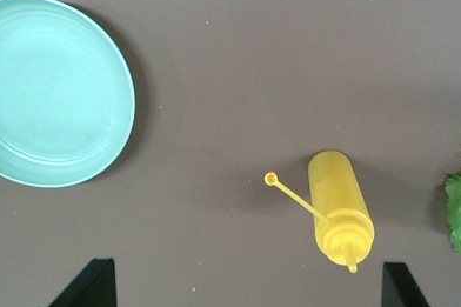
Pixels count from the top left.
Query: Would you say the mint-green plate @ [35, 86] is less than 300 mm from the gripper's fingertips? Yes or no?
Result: no
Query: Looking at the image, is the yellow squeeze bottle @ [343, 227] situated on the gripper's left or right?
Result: right
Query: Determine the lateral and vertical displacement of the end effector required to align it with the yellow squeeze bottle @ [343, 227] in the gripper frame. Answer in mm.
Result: right 60 mm / down 55 mm
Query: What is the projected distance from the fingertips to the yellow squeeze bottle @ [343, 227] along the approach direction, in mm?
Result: 183 mm
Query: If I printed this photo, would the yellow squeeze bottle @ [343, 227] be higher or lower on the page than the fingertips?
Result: higher
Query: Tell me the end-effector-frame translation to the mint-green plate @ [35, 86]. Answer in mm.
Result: left 245 mm / up 44 mm / forward 320 mm
